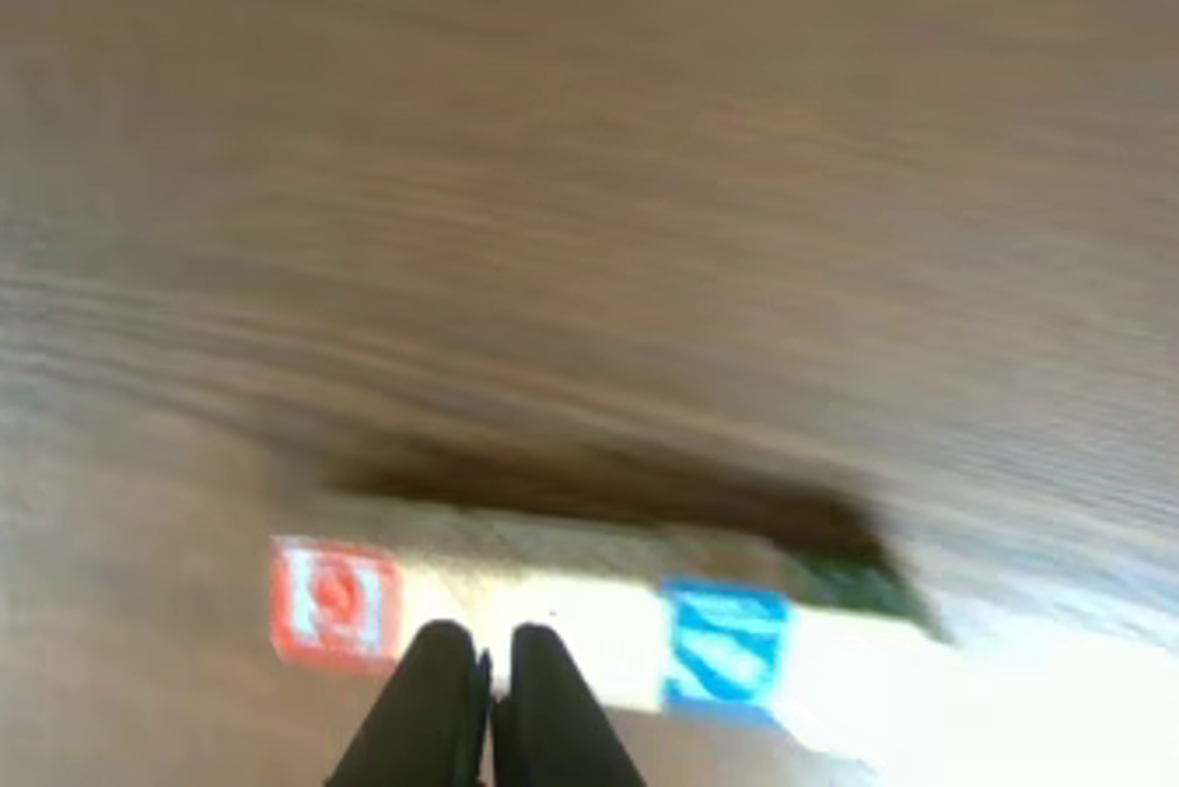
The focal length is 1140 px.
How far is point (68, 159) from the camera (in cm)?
27.9
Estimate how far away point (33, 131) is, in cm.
27.9
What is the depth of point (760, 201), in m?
0.261
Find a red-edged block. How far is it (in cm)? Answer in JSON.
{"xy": [334, 582], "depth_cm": 25.9}
